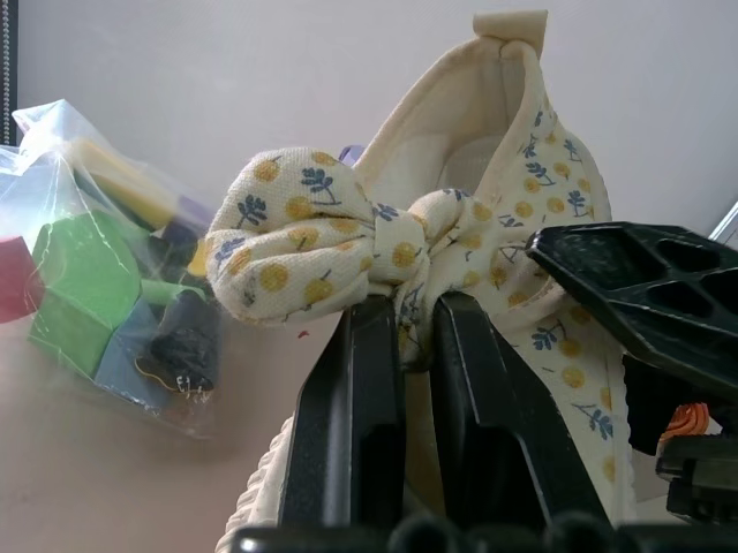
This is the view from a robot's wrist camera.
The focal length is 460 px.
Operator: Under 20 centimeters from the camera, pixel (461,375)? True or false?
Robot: true
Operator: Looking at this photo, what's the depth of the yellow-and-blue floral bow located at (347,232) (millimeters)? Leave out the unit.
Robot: 81
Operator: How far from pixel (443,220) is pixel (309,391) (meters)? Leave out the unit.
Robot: 0.046
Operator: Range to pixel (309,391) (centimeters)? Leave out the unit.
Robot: 7.0
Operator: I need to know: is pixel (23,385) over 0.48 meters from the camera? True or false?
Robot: false
